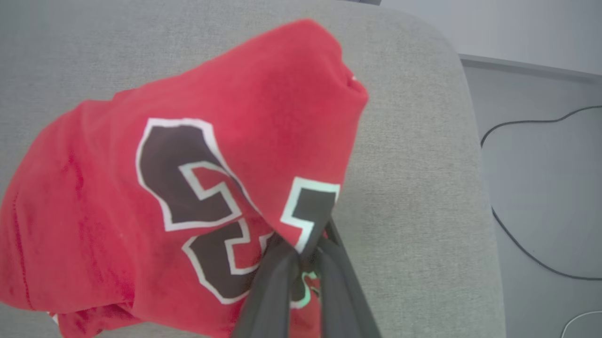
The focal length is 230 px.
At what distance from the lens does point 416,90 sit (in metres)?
0.272

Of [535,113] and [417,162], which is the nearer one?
[417,162]

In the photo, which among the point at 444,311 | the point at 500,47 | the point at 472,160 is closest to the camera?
the point at 444,311

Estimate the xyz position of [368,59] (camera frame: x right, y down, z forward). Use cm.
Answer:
(8.0, -13.3, 27.8)

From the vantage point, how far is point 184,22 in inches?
10.44

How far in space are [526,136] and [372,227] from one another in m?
0.761

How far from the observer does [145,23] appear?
0.259m

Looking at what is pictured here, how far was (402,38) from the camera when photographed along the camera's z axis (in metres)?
0.295

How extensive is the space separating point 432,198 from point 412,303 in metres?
0.099

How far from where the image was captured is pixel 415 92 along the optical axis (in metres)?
0.271

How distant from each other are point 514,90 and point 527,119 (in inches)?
4.20

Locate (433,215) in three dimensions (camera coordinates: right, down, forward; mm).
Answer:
(128, 45, 222)

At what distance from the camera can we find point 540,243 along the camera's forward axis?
55.8cm

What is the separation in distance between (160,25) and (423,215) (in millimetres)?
354

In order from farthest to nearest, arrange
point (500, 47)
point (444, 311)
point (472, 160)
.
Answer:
point (500, 47), point (472, 160), point (444, 311)

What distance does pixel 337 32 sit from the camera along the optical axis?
28.6cm

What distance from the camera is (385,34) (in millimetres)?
295

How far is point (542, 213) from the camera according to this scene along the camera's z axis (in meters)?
0.584

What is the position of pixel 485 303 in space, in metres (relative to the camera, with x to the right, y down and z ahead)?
(0.168, 0.123, 0.205)

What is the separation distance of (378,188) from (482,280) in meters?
0.129

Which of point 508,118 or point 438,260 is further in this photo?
point 508,118

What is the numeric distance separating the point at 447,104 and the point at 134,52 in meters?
0.357

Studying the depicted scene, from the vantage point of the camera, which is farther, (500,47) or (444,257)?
(500,47)
